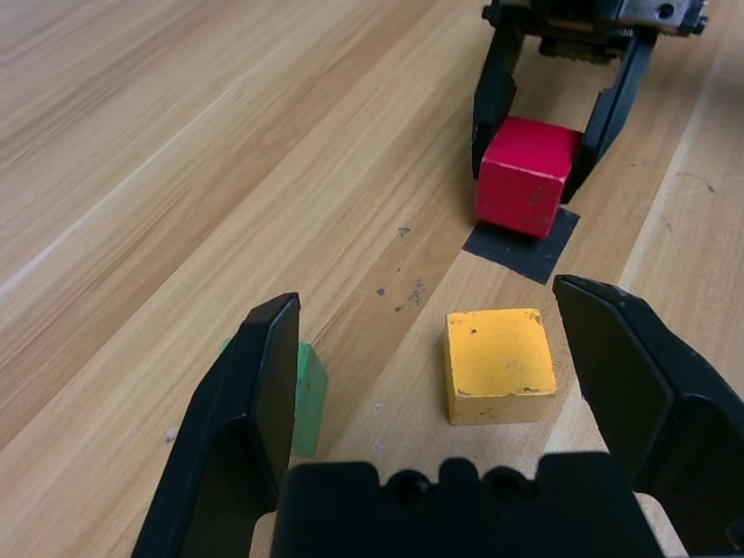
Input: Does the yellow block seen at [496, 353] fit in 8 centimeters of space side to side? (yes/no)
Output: yes
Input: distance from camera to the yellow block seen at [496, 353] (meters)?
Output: Looks like 0.189 meters.
